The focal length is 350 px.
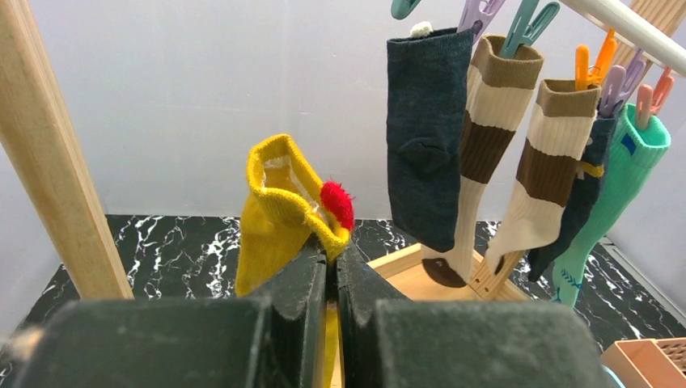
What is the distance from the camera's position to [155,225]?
0.68 meters

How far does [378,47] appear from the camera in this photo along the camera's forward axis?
57.7cm

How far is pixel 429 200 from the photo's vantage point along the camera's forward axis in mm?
359

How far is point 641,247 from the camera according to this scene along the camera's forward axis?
0.80 meters

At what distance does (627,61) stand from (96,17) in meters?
0.68

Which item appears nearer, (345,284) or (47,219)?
(345,284)

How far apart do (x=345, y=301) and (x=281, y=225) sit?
0.06 m

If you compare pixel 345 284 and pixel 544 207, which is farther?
pixel 544 207

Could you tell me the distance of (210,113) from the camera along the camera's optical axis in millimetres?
605

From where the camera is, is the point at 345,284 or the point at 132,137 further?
the point at 132,137

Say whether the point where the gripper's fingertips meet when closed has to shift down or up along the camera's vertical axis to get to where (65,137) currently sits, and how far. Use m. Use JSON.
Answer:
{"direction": "up", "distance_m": 0.040}

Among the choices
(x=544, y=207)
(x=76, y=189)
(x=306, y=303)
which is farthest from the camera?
(x=544, y=207)

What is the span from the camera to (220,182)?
68.4cm

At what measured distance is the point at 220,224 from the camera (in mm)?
701

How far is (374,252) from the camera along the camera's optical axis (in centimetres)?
69.7

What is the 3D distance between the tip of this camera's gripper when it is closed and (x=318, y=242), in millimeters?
26

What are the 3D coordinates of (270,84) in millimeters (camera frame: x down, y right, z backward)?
(-191, -112, -590)

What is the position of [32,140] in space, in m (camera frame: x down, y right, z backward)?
(-0.019, -0.103, -0.117)

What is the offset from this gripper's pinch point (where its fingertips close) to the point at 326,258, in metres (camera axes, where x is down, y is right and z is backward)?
(0.002, -0.001, 0.039)

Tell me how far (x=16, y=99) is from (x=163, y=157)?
1.889 feet

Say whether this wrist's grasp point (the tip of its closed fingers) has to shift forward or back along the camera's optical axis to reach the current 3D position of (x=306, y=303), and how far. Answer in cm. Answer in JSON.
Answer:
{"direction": "back", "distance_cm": 7.7}

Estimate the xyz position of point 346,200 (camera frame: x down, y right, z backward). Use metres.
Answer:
(0.001, 0.004, -0.123)

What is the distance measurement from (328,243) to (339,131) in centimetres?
55.9

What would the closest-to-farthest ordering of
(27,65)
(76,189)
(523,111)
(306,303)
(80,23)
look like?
(306,303)
(27,65)
(76,189)
(523,111)
(80,23)

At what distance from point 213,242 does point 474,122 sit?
515 millimetres

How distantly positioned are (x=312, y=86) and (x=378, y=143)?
6.69 inches

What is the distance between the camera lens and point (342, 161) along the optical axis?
0.69 metres
